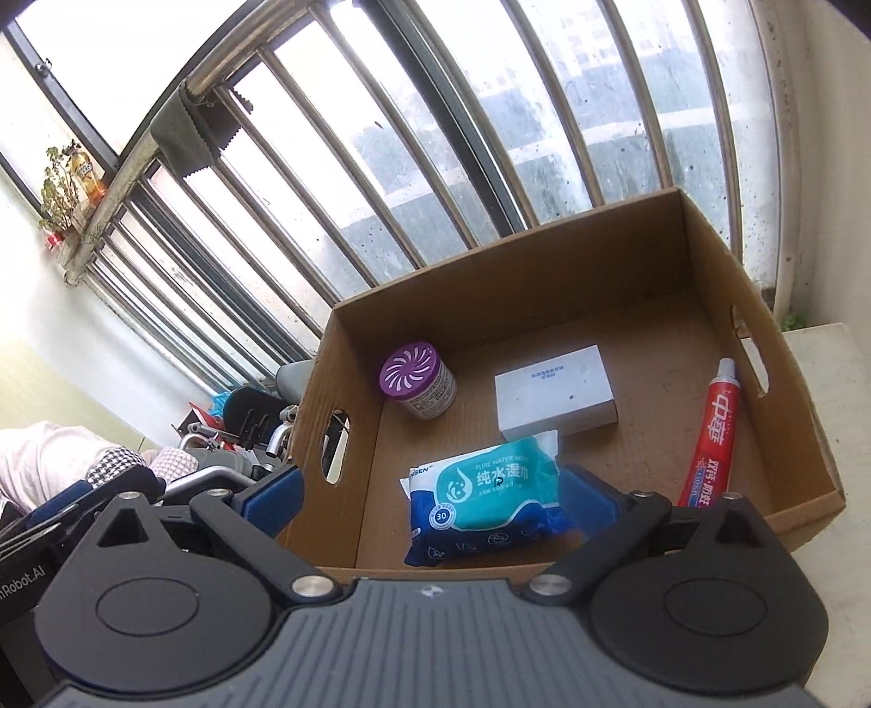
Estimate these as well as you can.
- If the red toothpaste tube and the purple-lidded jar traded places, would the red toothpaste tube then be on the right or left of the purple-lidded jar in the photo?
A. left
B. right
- A.
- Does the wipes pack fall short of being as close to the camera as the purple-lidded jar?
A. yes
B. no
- B.
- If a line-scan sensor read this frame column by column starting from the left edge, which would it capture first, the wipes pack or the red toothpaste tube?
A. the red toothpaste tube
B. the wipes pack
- B.
